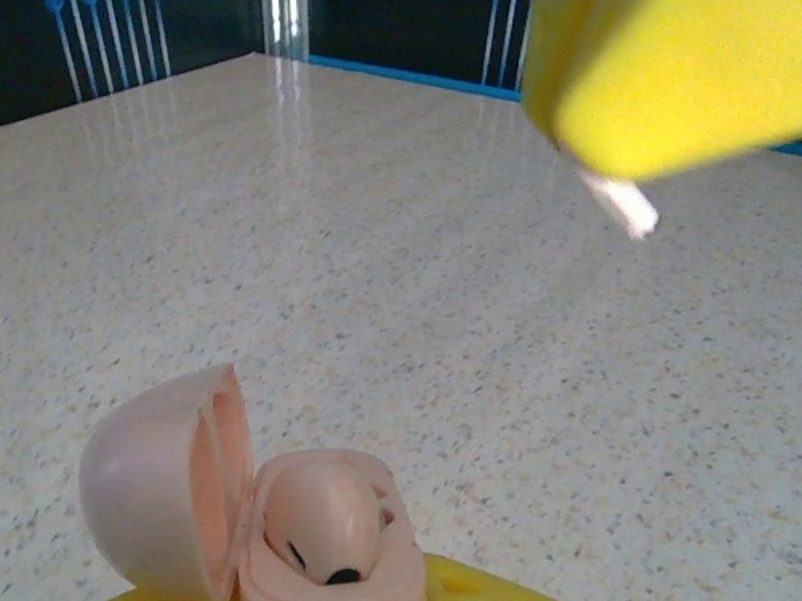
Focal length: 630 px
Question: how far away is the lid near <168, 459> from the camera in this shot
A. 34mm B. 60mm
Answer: B.

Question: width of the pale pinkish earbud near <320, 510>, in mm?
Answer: 12mm.

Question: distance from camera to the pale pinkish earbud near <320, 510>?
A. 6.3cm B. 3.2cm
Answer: A.

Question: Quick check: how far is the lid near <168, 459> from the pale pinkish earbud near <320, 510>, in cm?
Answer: 1.6cm.

